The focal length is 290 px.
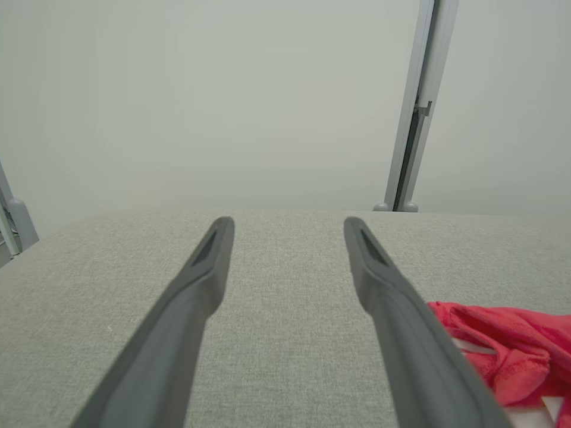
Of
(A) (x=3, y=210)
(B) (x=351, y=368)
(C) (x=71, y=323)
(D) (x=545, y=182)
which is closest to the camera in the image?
(B) (x=351, y=368)

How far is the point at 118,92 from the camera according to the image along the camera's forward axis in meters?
0.66

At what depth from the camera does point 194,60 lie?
0.62 meters

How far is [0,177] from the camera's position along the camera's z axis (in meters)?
0.76

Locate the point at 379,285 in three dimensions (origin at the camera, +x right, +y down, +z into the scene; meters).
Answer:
(0.024, 0.018, 0.075)

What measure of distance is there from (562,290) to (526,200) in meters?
0.62

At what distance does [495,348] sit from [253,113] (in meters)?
0.62

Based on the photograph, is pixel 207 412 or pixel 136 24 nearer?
pixel 207 412

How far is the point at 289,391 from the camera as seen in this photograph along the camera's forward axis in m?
0.20

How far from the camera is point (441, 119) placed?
2.216 feet

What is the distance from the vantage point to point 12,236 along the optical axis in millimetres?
867

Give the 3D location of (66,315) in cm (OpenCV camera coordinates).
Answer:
(-19.5, 9.1, 26.2)

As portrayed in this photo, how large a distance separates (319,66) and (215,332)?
581 millimetres

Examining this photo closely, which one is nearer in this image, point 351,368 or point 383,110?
point 351,368

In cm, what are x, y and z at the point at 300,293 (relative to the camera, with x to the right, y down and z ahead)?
(1.4, 7.7, 28.2)

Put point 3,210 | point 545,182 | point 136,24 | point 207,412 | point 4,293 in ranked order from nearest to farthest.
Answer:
point 207,412
point 4,293
point 136,24
point 545,182
point 3,210

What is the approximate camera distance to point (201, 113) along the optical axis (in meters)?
0.68

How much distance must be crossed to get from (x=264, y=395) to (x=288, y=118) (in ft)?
1.94

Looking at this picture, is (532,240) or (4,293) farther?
(532,240)

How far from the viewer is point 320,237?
37.9 cm

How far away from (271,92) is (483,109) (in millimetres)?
504

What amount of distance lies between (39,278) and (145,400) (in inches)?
13.97

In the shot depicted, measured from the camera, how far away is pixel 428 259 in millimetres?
330
